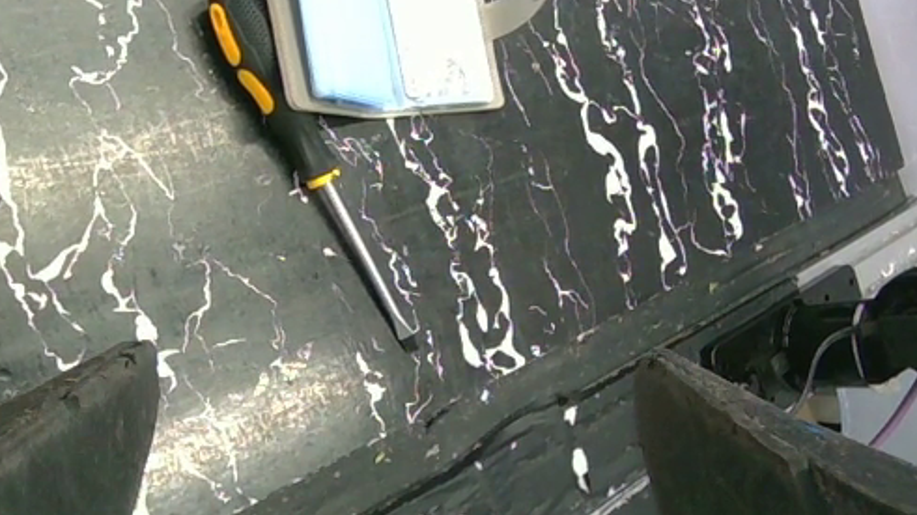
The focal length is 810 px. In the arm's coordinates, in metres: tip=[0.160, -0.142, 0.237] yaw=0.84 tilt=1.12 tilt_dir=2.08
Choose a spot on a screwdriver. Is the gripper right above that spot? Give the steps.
Screwdriver: pixel (236, 4)
Going straight down, the gripper lands at: (97, 371)
Error right in the image ≈ 0.043 m
Error up in the image ≈ 0.162 m
Image right, in the arm's axes = (cos(yaw), sin(yaw)) = (cos(0.84), sin(0.84)) = (0.667, 0.745)
Image up, in the arm's axes = (-sin(yaw), cos(yaw)) = (-0.745, 0.667)
Move = error right × image right + error up × image up = 0.043 × (0.667, 0.745) + 0.162 × (-0.745, 0.667) = (-0.092, 0.140) m
Goal = tip + move = (0.160, -0.142) + (-0.092, 0.140) = (0.068, -0.002) m
Length of the move = √((-0.092)² + 0.140²) = 0.168 m
Lined up (within 0.02 m)? 0.168 ≥ 0.02, so no
